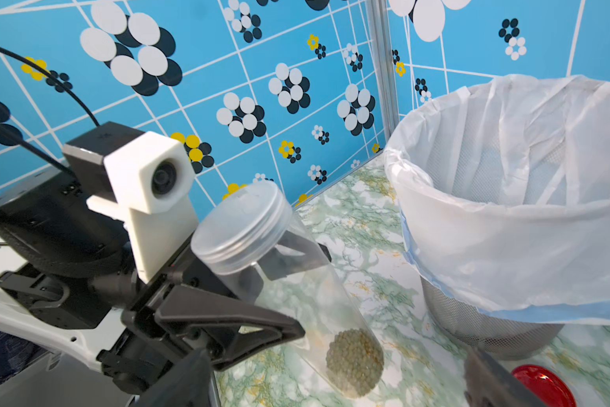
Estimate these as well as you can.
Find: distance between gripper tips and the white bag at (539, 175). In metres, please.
I estimate 0.391 metres.
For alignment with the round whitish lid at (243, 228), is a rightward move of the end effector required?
no
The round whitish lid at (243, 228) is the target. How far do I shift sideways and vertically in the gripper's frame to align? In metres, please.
The gripper should go 0.043 metres to the left and 0.025 metres up.
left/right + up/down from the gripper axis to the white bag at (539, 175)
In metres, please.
Aligning the claw with the white bag at (539, 175) in the tool frame takes 0.276 metres to the right and 0.028 metres down.
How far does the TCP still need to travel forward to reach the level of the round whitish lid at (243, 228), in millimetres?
Estimated 47 millimetres.
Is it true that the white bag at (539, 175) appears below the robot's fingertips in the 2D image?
No.
